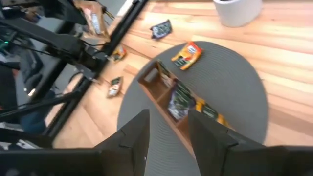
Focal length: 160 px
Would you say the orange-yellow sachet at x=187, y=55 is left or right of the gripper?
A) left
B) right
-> B
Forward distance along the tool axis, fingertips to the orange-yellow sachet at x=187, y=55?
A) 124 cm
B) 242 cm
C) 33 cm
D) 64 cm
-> C
